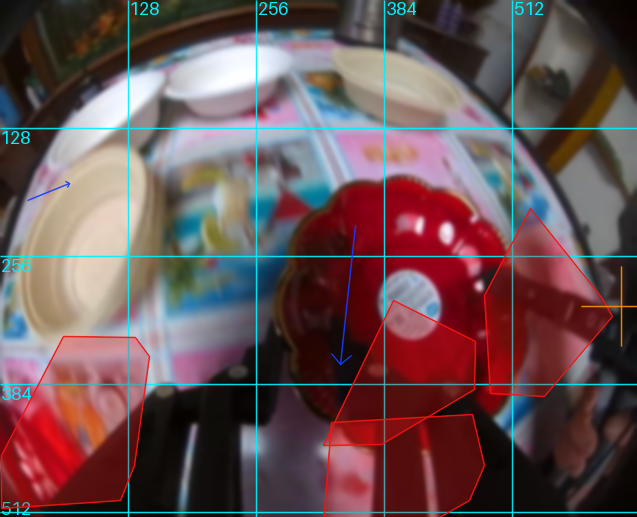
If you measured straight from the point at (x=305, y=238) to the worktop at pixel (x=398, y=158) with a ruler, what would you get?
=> As the crow flies, the point at (x=305, y=238) to the worktop at pixel (x=398, y=158) is 125mm.
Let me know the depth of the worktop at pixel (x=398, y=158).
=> The camera sees the worktop at pixel (x=398, y=158) at a depth of 185mm.
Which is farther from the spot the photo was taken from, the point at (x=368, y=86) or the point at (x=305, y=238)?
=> From the camera's viewpoint, the farther of the point at (x=368, y=86) and the point at (x=305, y=238) is the point at (x=368, y=86).
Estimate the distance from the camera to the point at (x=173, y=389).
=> The point at (x=173, y=389) sits 66mm from the camera.
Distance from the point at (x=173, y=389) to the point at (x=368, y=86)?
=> The distance from the point at (x=368, y=86) to the point at (x=173, y=389) is 230mm.
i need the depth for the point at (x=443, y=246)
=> The distance between the lens and the point at (x=443, y=246) is 145mm.
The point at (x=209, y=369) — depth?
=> The estimated depth of the point at (x=209, y=369) from the camera is 120mm.
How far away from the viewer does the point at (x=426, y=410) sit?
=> Looking through the camera, the point at (x=426, y=410) is about 61mm away.
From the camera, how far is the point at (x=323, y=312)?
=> The point at (x=323, y=312) appears at a camera distance of 122mm.
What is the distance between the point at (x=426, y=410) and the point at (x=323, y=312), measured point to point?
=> The distance separating the point at (x=426, y=410) and the point at (x=323, y=312) is roughly 72mm.
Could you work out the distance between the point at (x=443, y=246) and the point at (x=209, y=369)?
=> The 3D distance between the point at (x=443, y=246) and the point at (x=209, y=369) comes to 163mm.
